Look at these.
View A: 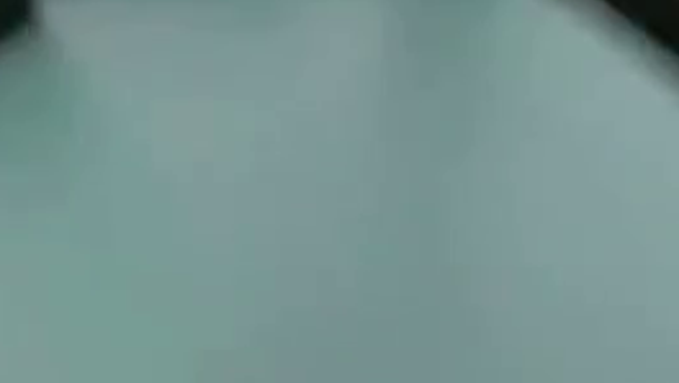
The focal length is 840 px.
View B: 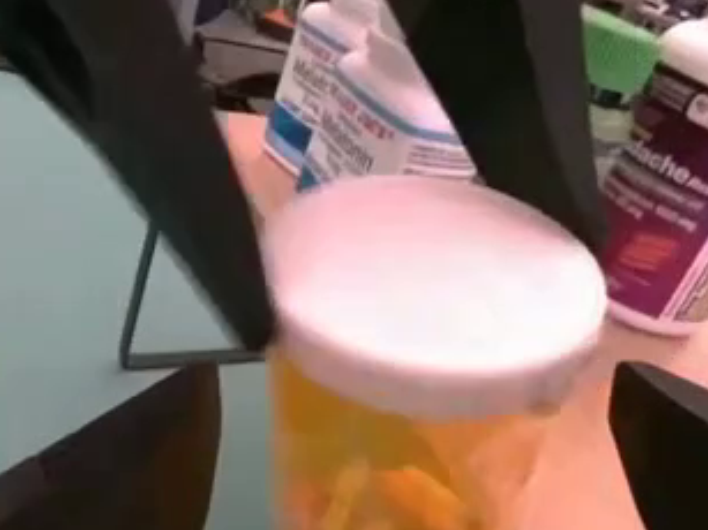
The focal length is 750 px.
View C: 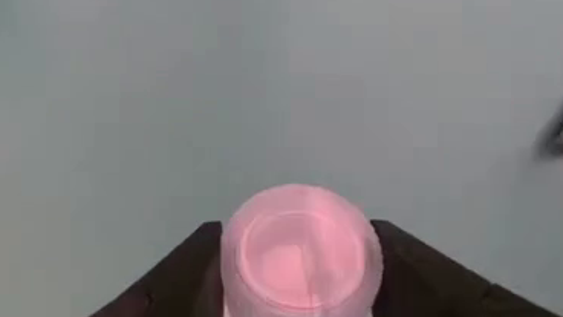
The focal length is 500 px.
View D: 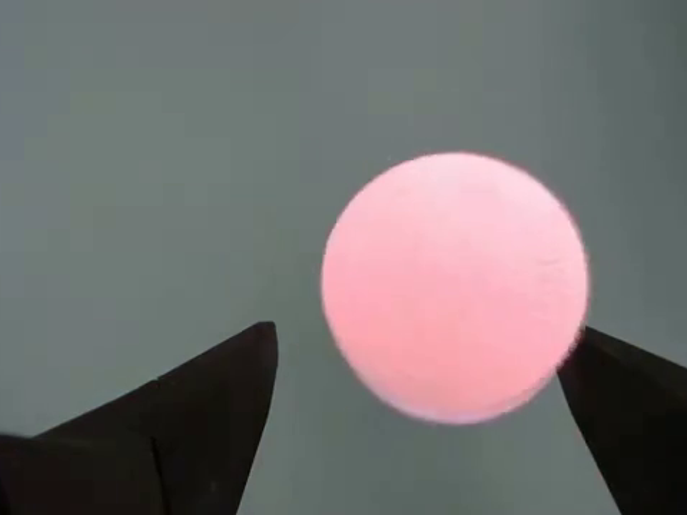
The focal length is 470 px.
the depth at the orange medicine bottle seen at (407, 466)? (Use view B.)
approx. 9.6 cm
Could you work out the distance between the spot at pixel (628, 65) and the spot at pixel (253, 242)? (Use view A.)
approx. 23.4 cm
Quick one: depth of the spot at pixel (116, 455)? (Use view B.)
approx. 7.4 cm
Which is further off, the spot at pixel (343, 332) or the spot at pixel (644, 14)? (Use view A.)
the spot at pixel (343, 332)
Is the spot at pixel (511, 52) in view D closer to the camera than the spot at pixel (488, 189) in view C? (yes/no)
yes
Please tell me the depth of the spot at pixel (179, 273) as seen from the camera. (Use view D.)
approx. 21.8 cm
